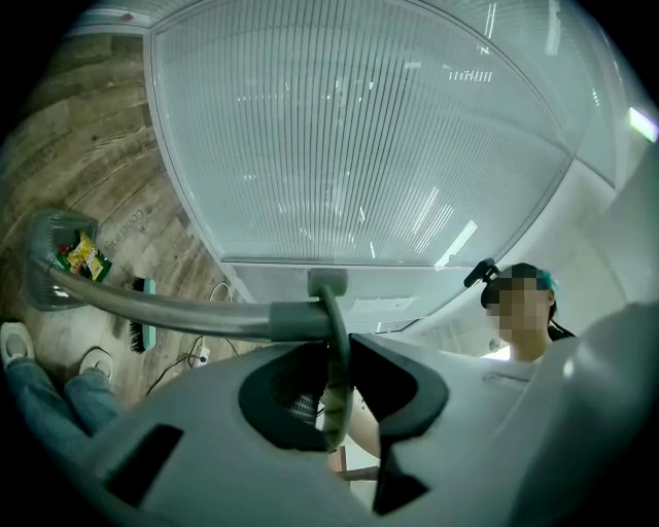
> Check whether the distance from the camera to pixel (x=438, y=315) exceeds 5 meters.
Options: Yes | No
No
> Work out how far pixel (x=230, y=188) is from the camera's viewpoint.
Options: 1.497 meters | 0.930 meters | 0.577 meters | 2.412 meters
0.577 meters
> Estimate the camera's range to pixel (x=455, y=338).
Options: 2.661 meters | 4.142 meters | 1.710 meters
2.661 meters
> Tell me which of pixel (x=393, y=233) and pixel (x=321, y=262) sits nearer to the lens.
Options: pixel (x=393, y=233) | pixel (x=321, y=262)
pixel (x=393, y=233)
> Find the depth of pixel (x=261, y=250).
Options: 0.900 meters | 0.405 meters | 0.271 meters | 0.604 meters
0.900 meters
> Give me the range from the camera to pixel (x=218, y=351).
Options: 1.293 meters | 0.819 meters | 0.518 meters
0.819 meters
